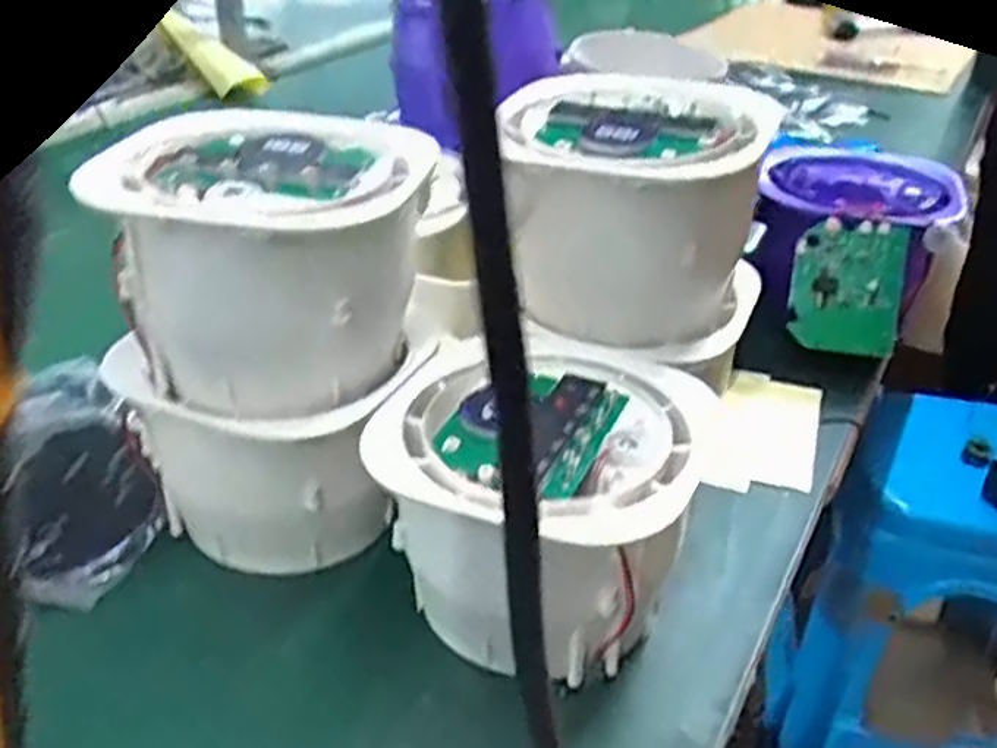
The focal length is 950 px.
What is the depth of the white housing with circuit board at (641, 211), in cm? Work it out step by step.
Edges: (497, 114), (783, 114)
True span ≈ 14.2 cm
Span in pixels = 783 − 497 = 286 px
Depth = focal length × true span / span in pixels = 950 × 14.2 / 286 = 47.2 cm
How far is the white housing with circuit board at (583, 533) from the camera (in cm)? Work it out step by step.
Edges: (360, 449), (706, 449)
True span ≈ 15.5 cm
Span in pixels = 706 − 360 = 346 px
Depth = focal length × true span / span in pixels = 950 × 15.5 / 346 = 42.6 cm
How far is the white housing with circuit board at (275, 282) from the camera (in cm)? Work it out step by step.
Edges: (67, 185), (428, 185)
True span ≈ 15.9 cm
Span in pixels = 428 − 67 = 361 px
Depth = focal length × true span / span in pixels = 950 × 15.9 / 361 = 41.8 cm
